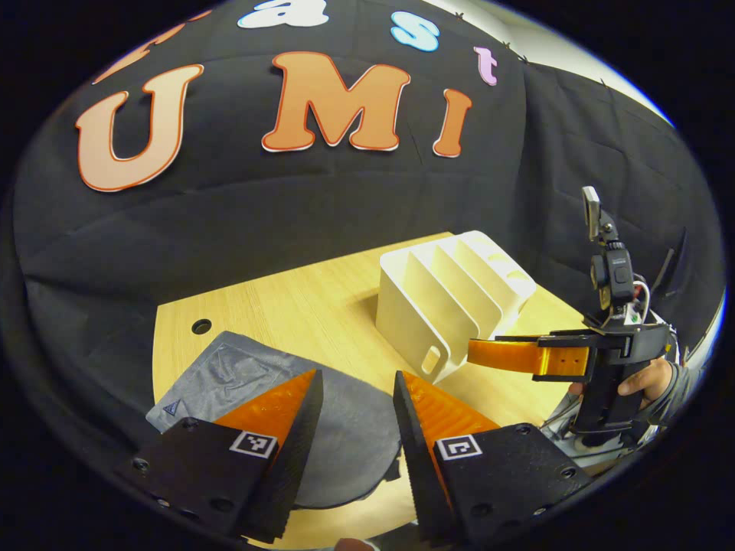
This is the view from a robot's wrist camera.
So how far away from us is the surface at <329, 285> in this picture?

The depth is 68.0 cm.

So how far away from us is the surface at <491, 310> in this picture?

The depth is 47.5 cm.

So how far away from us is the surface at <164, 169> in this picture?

The depth is 33.5 cm.

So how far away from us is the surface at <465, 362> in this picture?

The depth is 48.4 cm.

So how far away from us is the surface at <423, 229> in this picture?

The depth is 96.4 cm.

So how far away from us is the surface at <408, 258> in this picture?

The depth is 52.9 cm.

